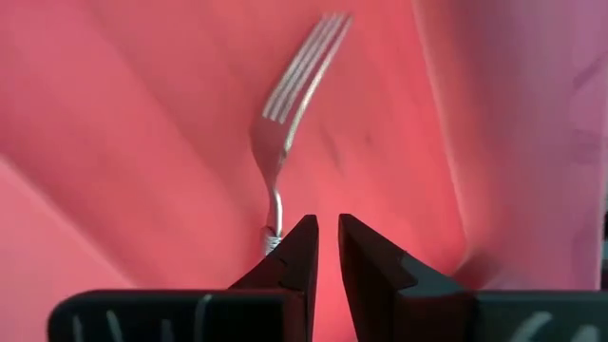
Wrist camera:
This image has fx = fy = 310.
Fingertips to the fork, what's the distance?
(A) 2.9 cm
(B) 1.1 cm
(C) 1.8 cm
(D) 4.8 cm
(D)
